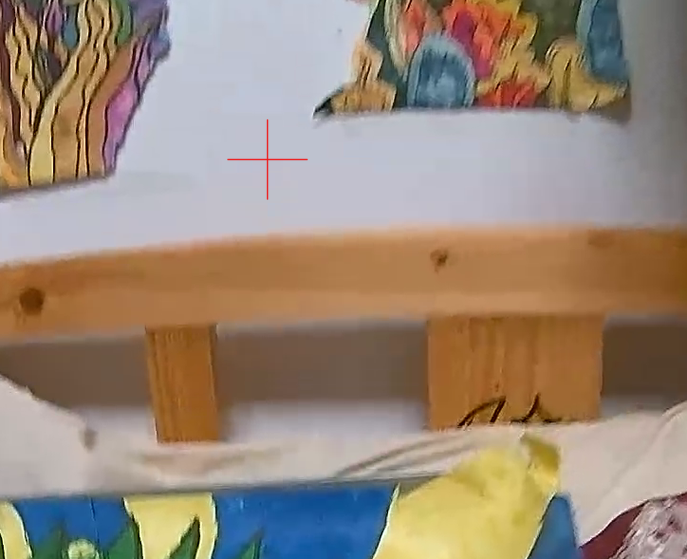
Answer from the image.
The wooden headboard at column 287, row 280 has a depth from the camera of 45.9cm.
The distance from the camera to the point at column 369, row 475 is 37.0cm.
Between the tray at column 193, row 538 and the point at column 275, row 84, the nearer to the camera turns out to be the tray at column 193, row 538.
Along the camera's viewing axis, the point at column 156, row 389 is 47.3cm out.
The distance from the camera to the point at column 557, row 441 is 39.4cm.
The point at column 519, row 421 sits 45.7cm from the camera.
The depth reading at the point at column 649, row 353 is 46.0cm.
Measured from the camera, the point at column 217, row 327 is 48.5cm away.
